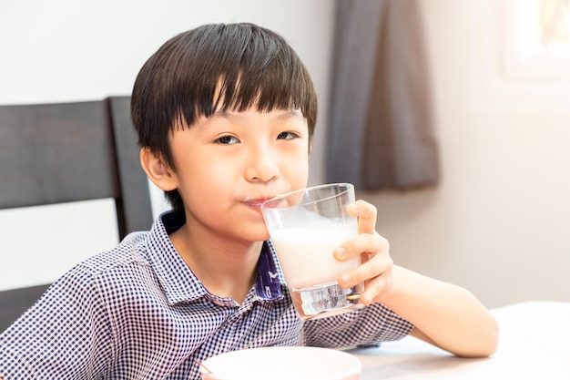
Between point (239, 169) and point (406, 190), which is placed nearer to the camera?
point (239, 169)

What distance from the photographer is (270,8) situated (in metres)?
2.53

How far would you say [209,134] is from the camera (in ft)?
3.29

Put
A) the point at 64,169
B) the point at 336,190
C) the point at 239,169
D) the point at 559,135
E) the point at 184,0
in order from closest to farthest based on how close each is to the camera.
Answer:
1. the point at 336,190
2. the point at 239,169
3. the point at 64,169
4. the point at 559,135
5. the point at 184,0

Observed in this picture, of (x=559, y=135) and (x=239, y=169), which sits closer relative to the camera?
(x=239, y=169)

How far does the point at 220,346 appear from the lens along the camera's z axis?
1029mm

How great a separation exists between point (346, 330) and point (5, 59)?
1.29m

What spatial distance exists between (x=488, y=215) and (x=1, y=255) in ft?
4.21

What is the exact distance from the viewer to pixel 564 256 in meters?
2.02

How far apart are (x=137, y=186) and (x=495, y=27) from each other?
50.3 inches

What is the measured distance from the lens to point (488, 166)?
219 cm

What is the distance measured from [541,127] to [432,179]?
0.39 meters

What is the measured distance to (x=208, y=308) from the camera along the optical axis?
40.9 inches

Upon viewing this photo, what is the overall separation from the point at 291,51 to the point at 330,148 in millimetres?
1413

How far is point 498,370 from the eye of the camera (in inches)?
38.2

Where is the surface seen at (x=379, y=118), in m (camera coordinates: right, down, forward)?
(0.28, -0.21, 2.41)

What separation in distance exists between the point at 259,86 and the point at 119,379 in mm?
406

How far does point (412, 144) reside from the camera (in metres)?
2.31

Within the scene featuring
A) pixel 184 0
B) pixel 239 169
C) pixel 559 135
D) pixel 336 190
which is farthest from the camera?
pixel 184 0

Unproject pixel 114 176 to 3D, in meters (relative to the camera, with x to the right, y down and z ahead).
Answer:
(-0.25, -0.02, 1.20)

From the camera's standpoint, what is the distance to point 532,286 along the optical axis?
2105 millimetres

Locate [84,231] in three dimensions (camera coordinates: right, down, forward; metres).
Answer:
(-0.54, 0.11, 2.17)

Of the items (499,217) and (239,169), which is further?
(499,217)
